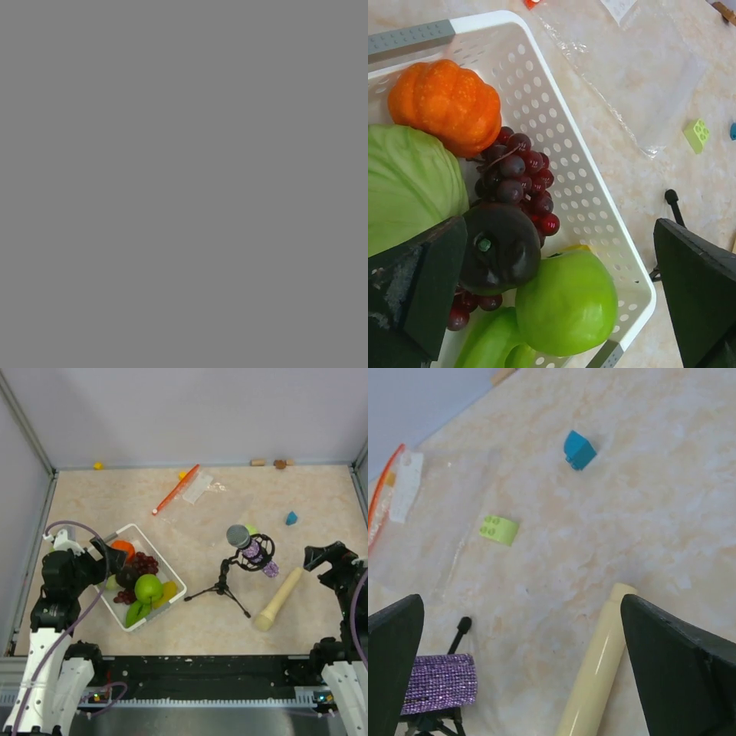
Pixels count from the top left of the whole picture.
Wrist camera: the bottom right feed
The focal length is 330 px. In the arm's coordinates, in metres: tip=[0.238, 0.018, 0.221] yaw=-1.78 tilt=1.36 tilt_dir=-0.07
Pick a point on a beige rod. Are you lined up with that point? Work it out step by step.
Beige rod: at (596, 663)
Spot straight below the gripper: (646, 659)
Gap right in the picture ≈ -0.038 m
Gap up in the picture ≈ -0.004 m
Picture right, in the arm's axes = (cos(yaw), sin(yaw)) = (cos(-1.78), sin(-1.78)) = (-0.208, -0.978)
Picture up, in the arm's axes = (-sin(yaw), cos(yaw)) = (0.978, -0.208)
Move = gap right × picture right + gap up × picture up = -0.038 × (-0.208, -0.978) + (-0.004) × (0.978, -0.208) = (0.004, 0.038) m
New position = tip + move = (0.238, 0.018) + (0.004, 0.038) = (0.242, 0.056) m
Distance to move = √(0.004² + 0.038²) = 0.038 m
Lined up (within 0.02 m)? 0.038 ≥ 0.02, so no
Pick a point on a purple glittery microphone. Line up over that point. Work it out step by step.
Purple glittery microphone: at (439, 682)
Spot straight below the gripper: (646, 659)
Gap right in the picture ≈ -0.101 m
Gap up in the picture ≈ -0.028 m
Picture right, in the arm's axes = (cos(yaw), sin(yaw)) = (cos(-1.78), sin(-1.78)) = (-0.208, -0.978)
Picture up, in the arm's axes = (-sin(yaw), cos(yaw)) = (0.978, -0.208)
Move = gap right × picture right + gap up × picture up = -0.101 × (-0.208, -0.978) + (-0.028) × (0.978, -0.208) = (-0.006, 0.105) m
New position = tip + move = (0.238, 0.018) + (-0.006, 0.105) = (0.232, 0.123) m
Distance to move = √((-0.006)² + 0.105²) = 0.105 m
Lined up before the move (within 0.02 m)? 0.105 ≥ 0.02, so no
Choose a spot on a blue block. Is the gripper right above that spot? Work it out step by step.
Blue block: at (579, 450)
Spot straight below the gripper: (646, 659)
Gap right in the picture ≈ -0.034 m
Gap up in the picture ≈ 0.244 m
Picture right, in the arm's axes = (cos(yaw), sin(yaw)) = (cos(-1.78), sin(-1.78)) = (-0.208, -0.978)
Picture up, in the arm's axes = (-sin(yaw), cos(yaw)) = (0.978, -0.208)
Move = gap right × picture right + gap up × picture up = -0.034 × (-0.208, -0.978) + 0.244 × (0.978, -0.208) = (0.246, -0.017) m
New position = tip + move = (0.238, 0.018) + (0.246, -0.017) = (0.484, 0.001) m
Distance to move = √(0.246² + (-0.017)²) = 0.247 m
Lined up (within 0.02 m)? 0.247 ≥ 0.02, so no
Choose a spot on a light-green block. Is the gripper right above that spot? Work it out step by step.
Light-green block: at (500, 529)
Spot straight below the gripper: (646, 659)
Gap right in the picture ≈ -0.162 m
Gap up in the picture ≈ 0.178 m
Picture right, in the arm's axes = (cos(yaw), sin(yaw)) = (cos(-1.78), sin(-1.78)) = (-0.208, -0.978)
Picture up, in the arm's axes = (-sin(yaw), cos(yaw)) = (0.978, -0.208)
Move = gap right × picture right + gap up × picture up = -0.162 × (-0.208, -0.978) + 0.178 × (0.978, -0.208) = (0.208, 0.121) m
New position = tip + move = (0.238, 0.018) + (0.208, 0.121) = (0.446, 0.139) m
Distance to move = √(0.208² + 0.121²) = 0.241 m
Lined up (within 0.02 m)? 0.241 ≥ 0.02, so no
